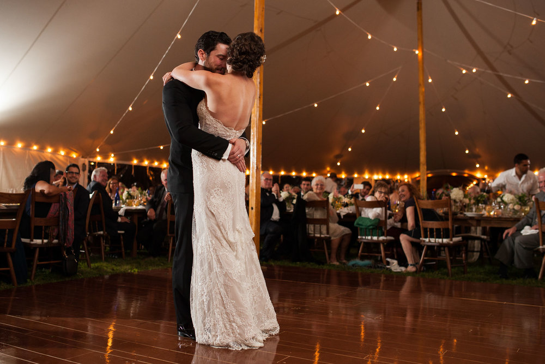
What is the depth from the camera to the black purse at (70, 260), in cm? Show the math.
Opposite edges: (70, 247), (70, 276)
True span parallel to the image plane ≈ 26.2 cm
Span in pixels = 276 − 247 = 29 px
Focal length ≈ 490 px
Distance = focal length × true span / span in pixels = 490 × 26.2 / 29 = 442.7 cm
